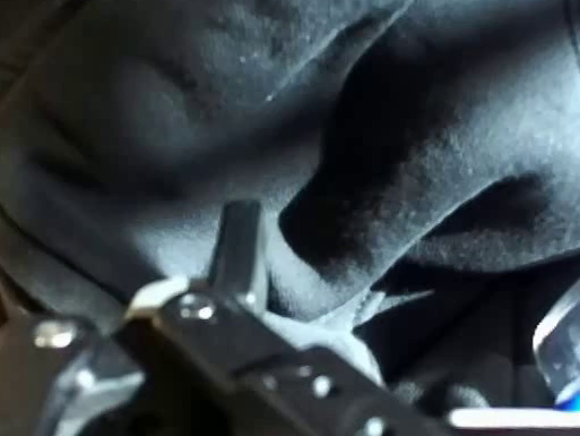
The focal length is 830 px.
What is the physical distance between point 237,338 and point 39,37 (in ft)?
0.47

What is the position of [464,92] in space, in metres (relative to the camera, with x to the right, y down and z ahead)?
(0.047, -0.034, 0.218)

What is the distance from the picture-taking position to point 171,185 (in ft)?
0.73

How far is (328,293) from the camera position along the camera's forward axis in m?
0.25

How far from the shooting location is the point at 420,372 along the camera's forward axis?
281 millimetres

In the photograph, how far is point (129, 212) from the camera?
0.22m

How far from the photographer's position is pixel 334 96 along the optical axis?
23.1 cm

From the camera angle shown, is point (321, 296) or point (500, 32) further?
point (321, 296)

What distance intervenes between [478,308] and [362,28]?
0.12m

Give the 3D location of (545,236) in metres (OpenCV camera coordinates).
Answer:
(0.076, 0.005, 0.244)

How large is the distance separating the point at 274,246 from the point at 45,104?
8.1 cm

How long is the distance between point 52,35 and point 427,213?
0.368 feet

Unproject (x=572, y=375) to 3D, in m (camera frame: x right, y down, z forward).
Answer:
(0.091, 0.050, 0.268)

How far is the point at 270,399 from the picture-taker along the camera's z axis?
93 mm

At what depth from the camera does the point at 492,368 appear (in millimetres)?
275

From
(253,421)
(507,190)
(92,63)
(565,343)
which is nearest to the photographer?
(253,421)

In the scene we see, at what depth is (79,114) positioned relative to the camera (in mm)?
204

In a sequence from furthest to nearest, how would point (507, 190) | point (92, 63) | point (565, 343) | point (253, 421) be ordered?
1. point (565, 343)
2. point (507, 190)
3. point (92, 63)
4. point (253, 421)

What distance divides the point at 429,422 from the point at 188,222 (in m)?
0.15

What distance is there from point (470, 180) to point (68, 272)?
0.358ft

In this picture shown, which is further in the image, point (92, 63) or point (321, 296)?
point (321, 296)

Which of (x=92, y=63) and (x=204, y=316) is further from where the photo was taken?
(x=92, y=63)

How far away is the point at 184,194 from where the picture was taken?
229 mm
